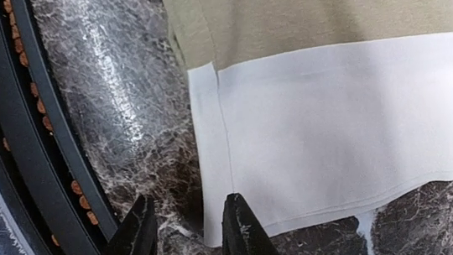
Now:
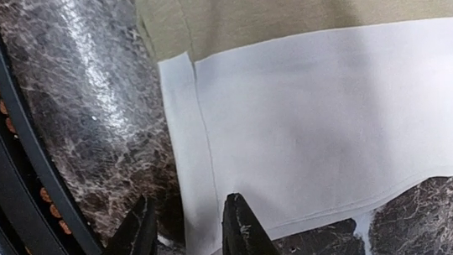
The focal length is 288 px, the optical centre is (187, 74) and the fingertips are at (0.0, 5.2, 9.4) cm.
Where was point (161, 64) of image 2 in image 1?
[190, 72]
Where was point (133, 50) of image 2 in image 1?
[163, 59]
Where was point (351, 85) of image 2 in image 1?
[355, 94]
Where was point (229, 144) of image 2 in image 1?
[246, 144]
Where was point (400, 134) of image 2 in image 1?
[401, 139]
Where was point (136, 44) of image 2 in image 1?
[166, 54]
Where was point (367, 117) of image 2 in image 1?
[371, 123]
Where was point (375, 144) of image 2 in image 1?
[377, 148]
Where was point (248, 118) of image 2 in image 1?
[261, 121]
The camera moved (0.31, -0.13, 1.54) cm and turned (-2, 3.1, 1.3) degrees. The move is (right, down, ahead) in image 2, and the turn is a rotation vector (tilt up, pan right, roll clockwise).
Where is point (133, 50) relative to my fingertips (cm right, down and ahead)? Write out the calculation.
Same point in image 1: (163, 59)
Lens distortion: small
Corrected for the turn = (163, 59) rotated by (2, -3.1, -1.3) degrees = (147, 50)
Disparity in x = 147 − 133 = 14 px
Pixels from centre = 147 − 187 = -40 px
Depth = (focal length × move right − pixels from centre × move ahead) ÷ disparity = (288 × 0.31 − (-40) × 1.54) ÷ 14 = (89.28 − (-61.6)) ÷ 14 = 150.88 ÷ 14 = 10.8 cm
Right of the camera = (x − centre x) × depth ÷ focal length = (133 − 187) × 10.8 ÷ 288 = -2.0 cm
Down from the camera = (y − centre y) × depth ÷ focal length = (50 − 74) × 10.8 ÷ 288 = -0.9 cm
From the fingertips = (right, down, depth) − fingertips = (-2.0, -0.9, 10.8) − (0.0, 5.2, 9.4) = (-2.0, -6.1, 1.4) cm
Would the fingertips close on that exact spot? no
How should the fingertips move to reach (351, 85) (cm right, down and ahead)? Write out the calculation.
Same point in image 1: (355, 94)
Lens distortion: too large to triangulate
Estimated depth ≈ 9.9 cm
Right of the camera ≈ 6.3 cm
Down from the camera ≈ 0.5 cm
From the fingertips = (right, down, depth) − fingertips = (6.3, 0.5, 9.9) − (0.0, 5.2, 9.4) = (6.3, -4.7, 0.5) cm
Would the fingertips close on that exact spot? no
